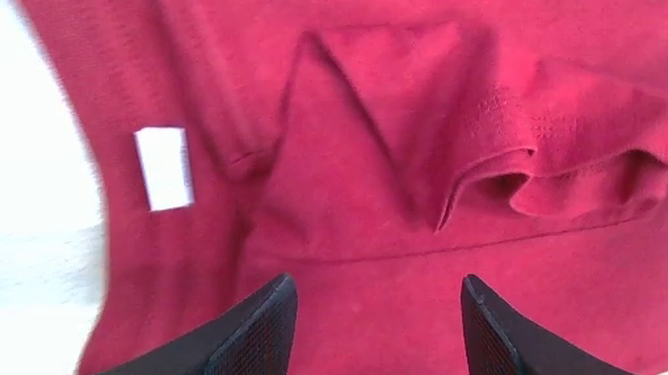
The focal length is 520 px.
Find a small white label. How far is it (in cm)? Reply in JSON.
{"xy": [162, 146], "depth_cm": 16.5}
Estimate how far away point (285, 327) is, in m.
0.135
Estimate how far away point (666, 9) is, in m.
0.249
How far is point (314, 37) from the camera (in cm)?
18.5
